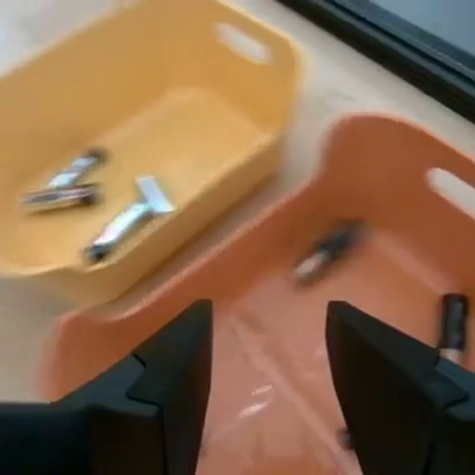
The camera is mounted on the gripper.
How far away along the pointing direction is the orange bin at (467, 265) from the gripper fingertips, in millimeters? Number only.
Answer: 104
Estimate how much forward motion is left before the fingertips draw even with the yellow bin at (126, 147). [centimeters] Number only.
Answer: 22.0
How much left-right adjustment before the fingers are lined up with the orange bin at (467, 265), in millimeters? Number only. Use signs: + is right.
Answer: 110
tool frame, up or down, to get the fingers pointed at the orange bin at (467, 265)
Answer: down
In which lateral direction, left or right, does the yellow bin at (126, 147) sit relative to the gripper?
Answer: left
